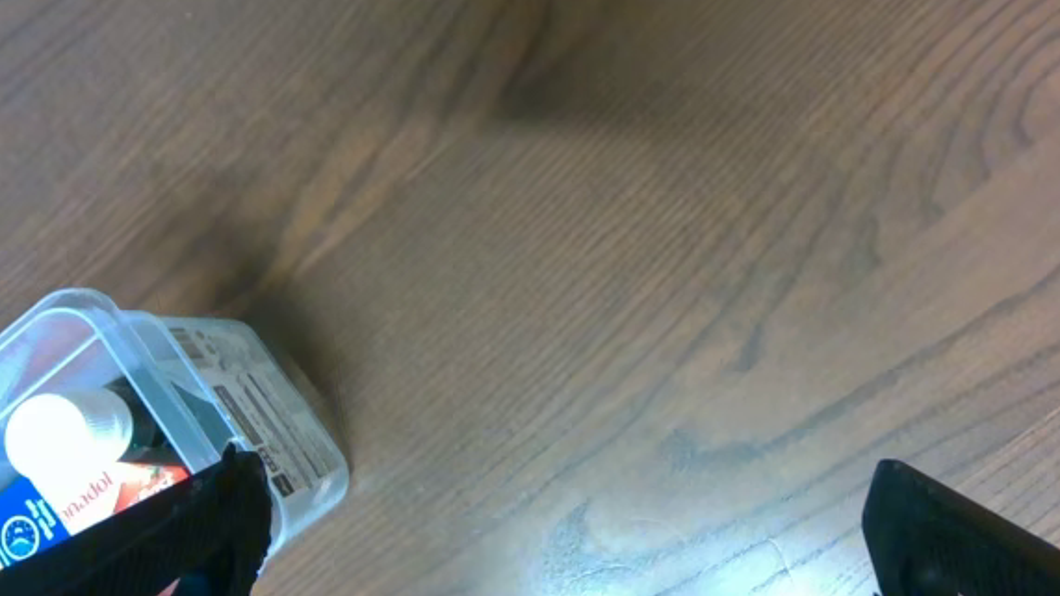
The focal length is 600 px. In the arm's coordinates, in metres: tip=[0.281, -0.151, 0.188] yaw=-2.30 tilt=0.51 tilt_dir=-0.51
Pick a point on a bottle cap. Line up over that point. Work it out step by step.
Bottle cap: pixel (71, 427)
Where the gripper would land: (616, 388)
Offset right in the image ≈ -0.177 m
Offset up in the image ≈ -0.006 m
Image right, in the arm's axes = (cos(yaw), sin(yaw)) = (cos(-2.30), sin(-2.30)) = (-0.666, -0.746)
Image up, in the arm's axes = (-sin(yaw), cos(yaw)) = (0.746, -0.666)
Move = offset right × image right + offset up × image up = -0.177 × (-0.666, -0.746) + (-0.006) × (0.746, -0.666) = (0.113, 0.136) m
New position = tip + move = (0.281, -0.151) + (0.113, 0.136) = (0.394, -0.015) m
Length of the move = √(0.113² + 0.136²) = 0.177 m
Lined up to begin with (within 0.02 m)? 0.177 ≥ 0.02, so no
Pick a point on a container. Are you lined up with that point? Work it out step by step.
Container: pixel (203, 372)
Where the gripper would land: (616, 388)
Offset right in the image ≈ -0.167 m
Offset up in the image ≈ 0.009 m
Image right, in the arm's axes = (cos(yaw), sin(yaw)) = (cos(-2.30), sin(-2.30)) = (-0.666, -0.746)
Image up, in the arm's axes = (-sin(yaw), cos(yaw)) = (0.746, -0.666)
Move = offset right × image right + offset up × image up = -0.167 × (-0.666, -0.746) + 0.009 × (0.746, -0.666) = (0.118, 0.119) m
New position = tip + move = (0.281, -0.151) + (0.118, 0.119) = (0.399, -0.032) m
Length of the move = √(0.118² + 0.119²) = 0.168 m
Lined up (within 0.02 m)? 0.168 ≥ 0.02, so no
